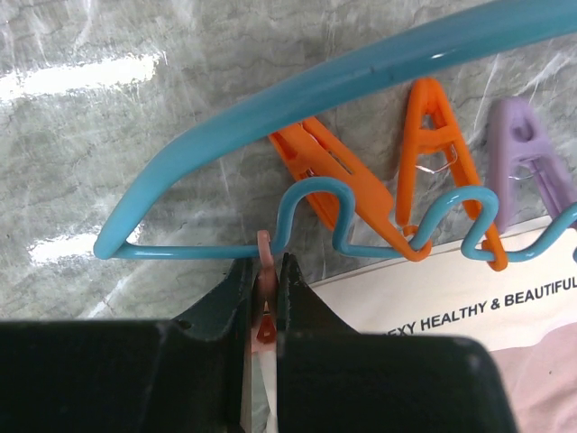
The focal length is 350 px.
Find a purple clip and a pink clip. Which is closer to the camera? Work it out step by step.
Purple clip: pixel (527, 153), depth ≈ 16.0 cm
Pink clip: pixel (264, 262), depth ≈ 12.6 cm
Comparison: 12.6 < 16.0
Closer to the camera: pink clip
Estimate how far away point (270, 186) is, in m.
0.145
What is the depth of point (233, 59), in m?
0.126
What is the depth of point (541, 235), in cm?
17.4
